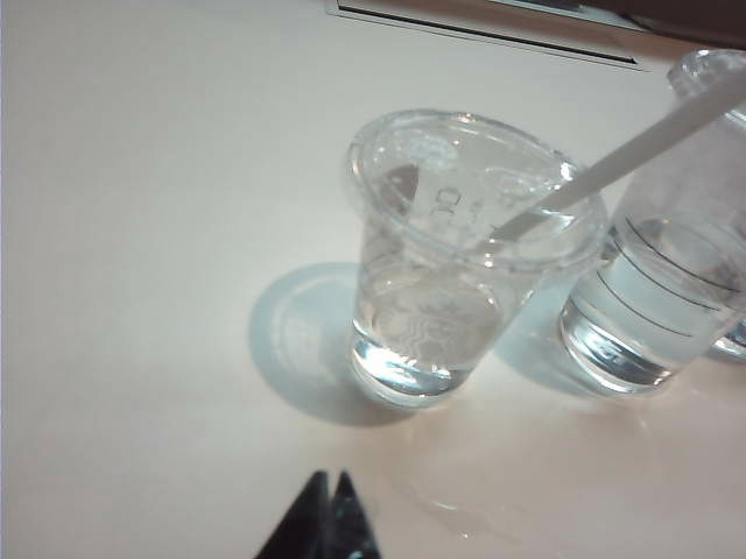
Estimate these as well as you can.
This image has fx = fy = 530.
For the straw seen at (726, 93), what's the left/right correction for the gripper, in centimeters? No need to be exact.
Roughly 10cm to the right for the straw seen at (726, 93).
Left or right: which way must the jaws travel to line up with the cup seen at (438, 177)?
Right.
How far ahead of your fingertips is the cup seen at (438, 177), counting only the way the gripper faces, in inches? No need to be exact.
Around 5in forward.
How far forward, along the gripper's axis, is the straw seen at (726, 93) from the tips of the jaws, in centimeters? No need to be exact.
I'd say 9cm.
